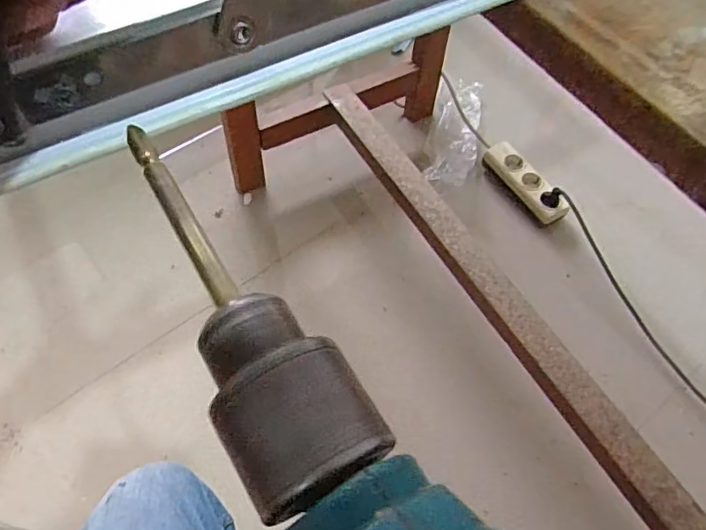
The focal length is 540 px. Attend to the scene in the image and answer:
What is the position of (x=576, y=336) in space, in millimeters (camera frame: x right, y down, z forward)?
(385, 124, 949)

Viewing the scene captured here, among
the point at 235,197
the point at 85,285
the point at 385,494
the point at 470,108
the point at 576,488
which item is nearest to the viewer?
the point at 385,494

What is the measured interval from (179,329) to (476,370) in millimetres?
499

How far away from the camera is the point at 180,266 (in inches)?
37.38

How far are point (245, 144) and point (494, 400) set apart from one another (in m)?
0.601

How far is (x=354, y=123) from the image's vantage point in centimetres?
94.7

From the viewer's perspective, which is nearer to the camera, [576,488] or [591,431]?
[591,431]

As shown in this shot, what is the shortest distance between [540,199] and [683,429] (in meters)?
0.432

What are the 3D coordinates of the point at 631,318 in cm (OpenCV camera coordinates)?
(44.5, 8.6, 88.5)

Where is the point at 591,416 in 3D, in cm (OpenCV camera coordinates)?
(30.2, 19.3, 69.6)

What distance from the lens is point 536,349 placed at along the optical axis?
742 millimetres

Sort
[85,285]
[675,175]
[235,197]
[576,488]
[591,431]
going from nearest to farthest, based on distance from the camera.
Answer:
[675,175]
[591,431]
[576,488]
[85,285]
[235,197]

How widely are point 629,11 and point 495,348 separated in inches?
27.60

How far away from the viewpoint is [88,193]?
0.955 m

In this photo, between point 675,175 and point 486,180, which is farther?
point 486,180

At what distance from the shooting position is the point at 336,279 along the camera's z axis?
3.184 feet

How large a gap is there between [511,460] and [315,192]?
598mm

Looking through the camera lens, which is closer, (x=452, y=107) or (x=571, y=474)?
(x=571, y=474)

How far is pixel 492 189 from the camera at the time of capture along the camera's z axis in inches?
42.27

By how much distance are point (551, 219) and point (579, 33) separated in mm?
819

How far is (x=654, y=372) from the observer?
85.8 centimetres

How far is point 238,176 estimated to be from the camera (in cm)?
100.1

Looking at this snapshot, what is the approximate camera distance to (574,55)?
0.714ft
